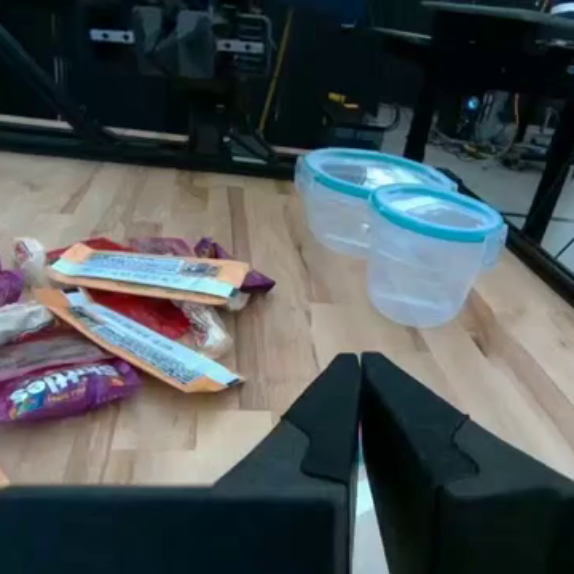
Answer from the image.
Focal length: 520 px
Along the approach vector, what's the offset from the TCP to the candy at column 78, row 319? approx. 22.1 cm
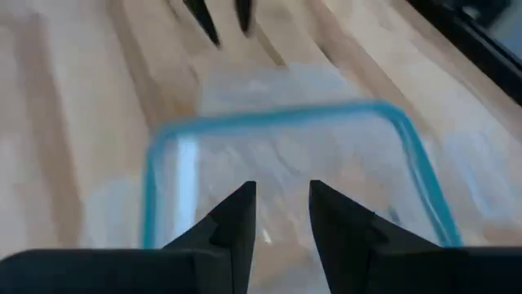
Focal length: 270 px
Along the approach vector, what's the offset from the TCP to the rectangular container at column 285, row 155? approx. 11.9 cm
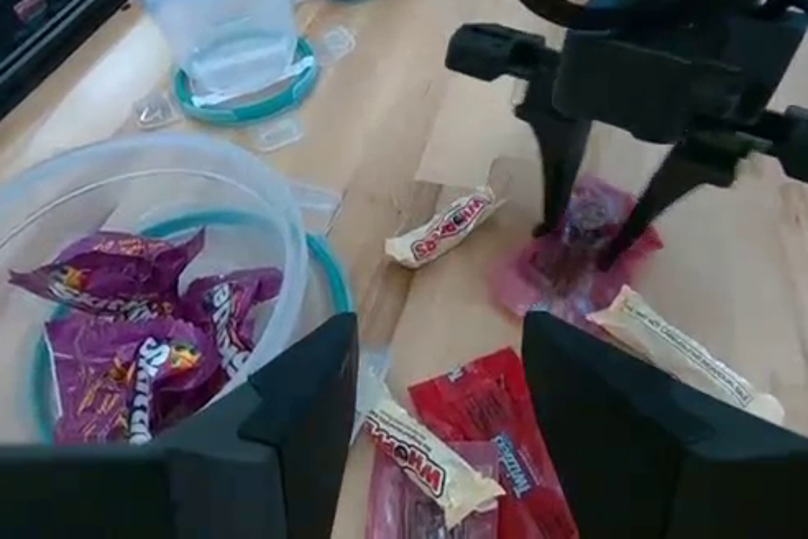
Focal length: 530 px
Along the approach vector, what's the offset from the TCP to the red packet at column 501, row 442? approx. 9.6 cm
